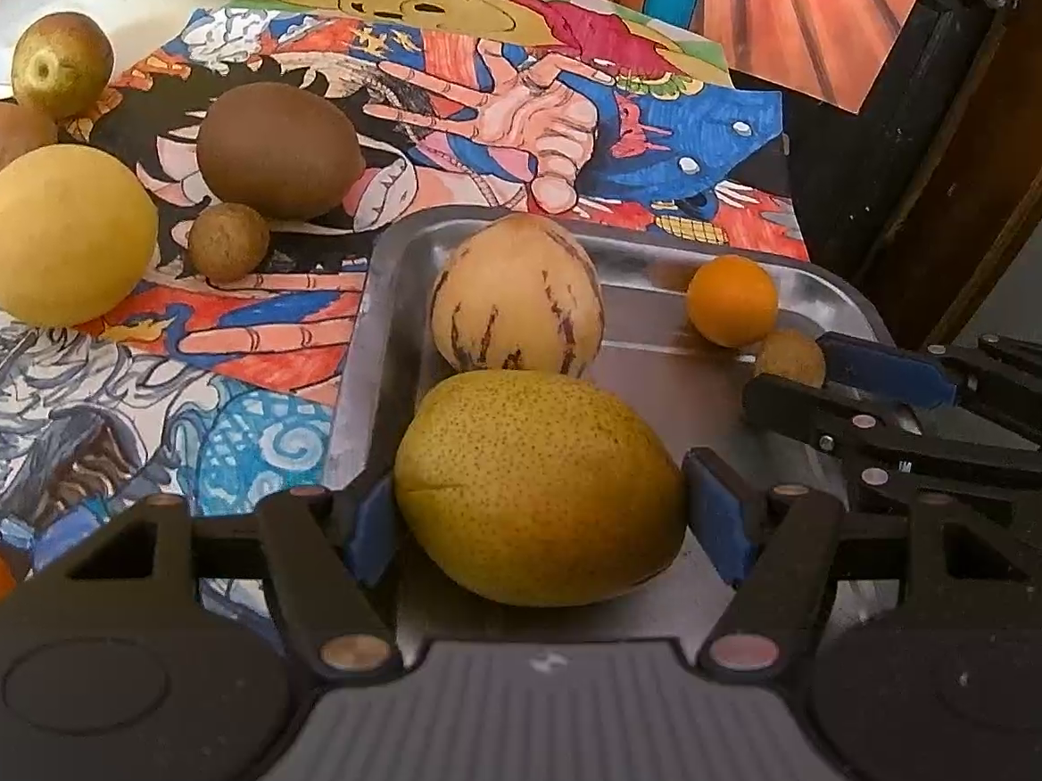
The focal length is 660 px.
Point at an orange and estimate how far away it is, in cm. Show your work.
Location: (730, 294)
Opposite edges: (688, 286), (775, 315)
Span in the image = √((775 - 688)² + (315 - 286)²) = 92 px
Real span ≈ 3.3 cm
Distance from the camera = focal length × real span / span in the image = 660 × 3.3 / 92 = 23.7 cm
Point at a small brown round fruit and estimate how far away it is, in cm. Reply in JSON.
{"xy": [229, 238], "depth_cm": 19.6}
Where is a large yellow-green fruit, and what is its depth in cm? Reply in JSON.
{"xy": [536, 488], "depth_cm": 11.9}
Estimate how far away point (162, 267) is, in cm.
20.0
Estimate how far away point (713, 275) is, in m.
0.229
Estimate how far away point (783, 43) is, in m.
0.803
